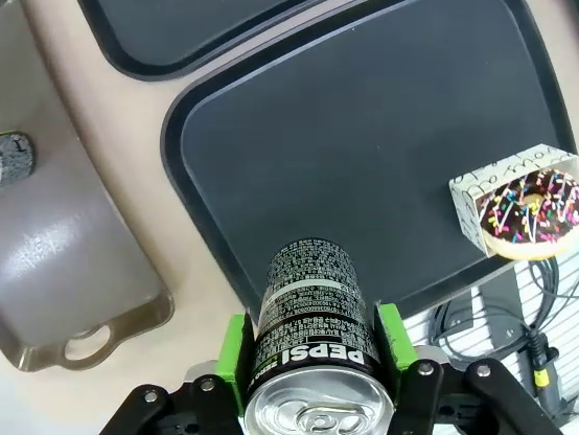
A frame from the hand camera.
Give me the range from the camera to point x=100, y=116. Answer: 29.7 centimetres
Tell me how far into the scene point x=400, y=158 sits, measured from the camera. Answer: 30.2 centimetres
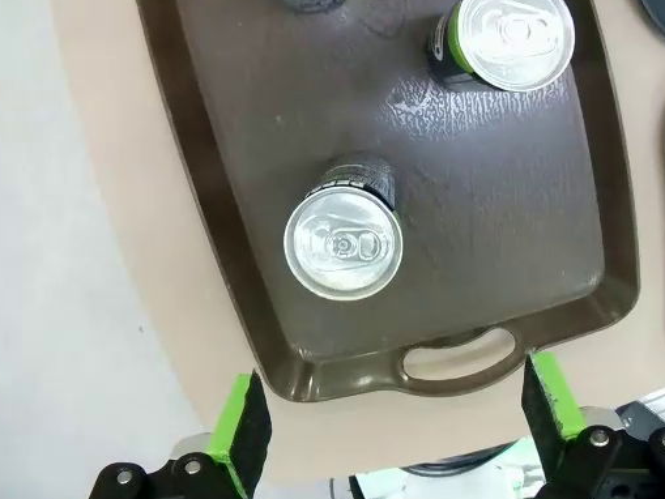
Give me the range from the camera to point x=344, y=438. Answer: 39.1 centimetres
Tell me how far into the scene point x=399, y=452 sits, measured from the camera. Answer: 39.3 centimetres
